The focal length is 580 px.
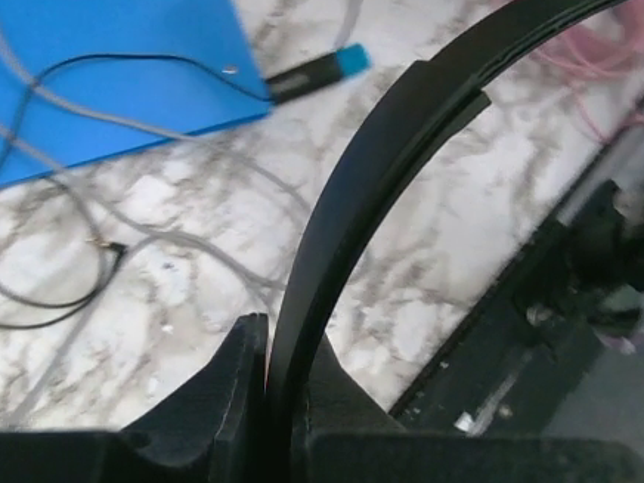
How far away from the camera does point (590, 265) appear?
555 mm

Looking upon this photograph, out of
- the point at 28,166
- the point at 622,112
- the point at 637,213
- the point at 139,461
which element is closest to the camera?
the point at 139,461

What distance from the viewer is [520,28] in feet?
0.268

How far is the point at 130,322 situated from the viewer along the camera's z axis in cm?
41.6

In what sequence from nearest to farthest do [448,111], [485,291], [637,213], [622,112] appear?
1. [448,111]
2. [637,213]
3. [485,291]
4. [622,112]

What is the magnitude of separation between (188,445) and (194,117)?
1.329 ft

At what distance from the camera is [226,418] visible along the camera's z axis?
0.265 feet

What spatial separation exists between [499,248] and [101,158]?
37.0cm

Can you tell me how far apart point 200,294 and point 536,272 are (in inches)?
12.98

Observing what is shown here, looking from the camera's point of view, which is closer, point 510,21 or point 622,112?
point 510,21

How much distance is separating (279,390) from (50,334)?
13.92 inches

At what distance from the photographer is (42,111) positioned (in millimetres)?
408

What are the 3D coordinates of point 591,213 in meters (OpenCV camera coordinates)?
(0.283, -0.029, 0.612)

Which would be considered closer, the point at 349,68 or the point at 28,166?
the point at 28,166

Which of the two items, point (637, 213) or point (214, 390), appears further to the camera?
point (637, 213)

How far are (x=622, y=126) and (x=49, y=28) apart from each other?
598 mm

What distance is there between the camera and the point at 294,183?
490 mm

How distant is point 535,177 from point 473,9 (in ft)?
0.611

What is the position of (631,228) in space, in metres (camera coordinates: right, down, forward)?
(0.263, -0.011, 0.496)

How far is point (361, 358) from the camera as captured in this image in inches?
19.13

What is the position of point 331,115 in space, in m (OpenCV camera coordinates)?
(0.008, -0.111, 0.515)

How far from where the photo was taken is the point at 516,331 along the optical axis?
0.550 meters

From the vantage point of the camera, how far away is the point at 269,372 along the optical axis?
0.326 ft
